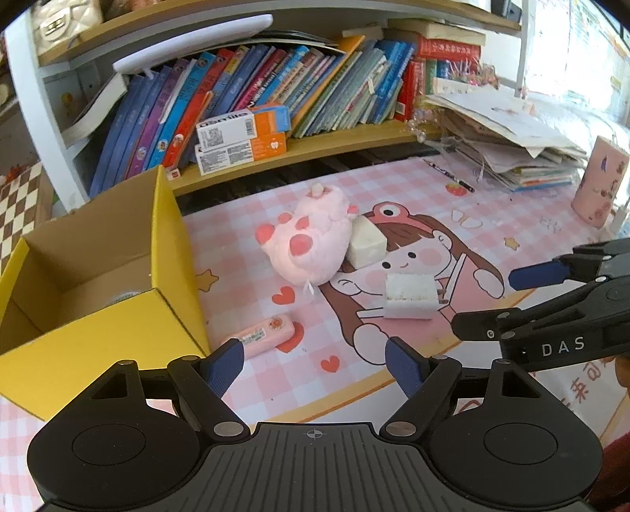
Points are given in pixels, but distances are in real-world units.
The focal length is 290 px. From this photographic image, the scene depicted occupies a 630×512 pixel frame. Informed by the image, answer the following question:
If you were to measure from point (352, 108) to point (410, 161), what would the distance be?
0.498 feet

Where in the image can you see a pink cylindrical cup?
(600, 182)

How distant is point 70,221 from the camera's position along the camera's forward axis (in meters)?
0.275

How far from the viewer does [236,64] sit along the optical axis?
37.2 centimetres

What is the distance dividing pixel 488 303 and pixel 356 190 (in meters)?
0.256

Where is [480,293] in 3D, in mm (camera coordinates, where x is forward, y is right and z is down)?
(288, 182, 23)

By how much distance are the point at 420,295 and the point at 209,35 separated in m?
0.387

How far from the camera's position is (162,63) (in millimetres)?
322

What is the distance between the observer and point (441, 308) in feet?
0.919

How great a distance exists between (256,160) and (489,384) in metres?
0.454

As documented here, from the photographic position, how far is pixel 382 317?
27.9 centimetres

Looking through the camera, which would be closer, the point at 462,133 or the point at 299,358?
the point at 299,358

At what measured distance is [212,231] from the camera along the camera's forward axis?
38.7cm

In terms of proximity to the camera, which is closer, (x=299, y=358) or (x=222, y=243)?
(x=299, y=358)

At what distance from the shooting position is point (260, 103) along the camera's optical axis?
0.427m

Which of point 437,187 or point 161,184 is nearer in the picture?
point 161,184

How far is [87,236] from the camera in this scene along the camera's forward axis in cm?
30.0

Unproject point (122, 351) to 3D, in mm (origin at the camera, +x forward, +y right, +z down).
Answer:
(180, -145, 59)
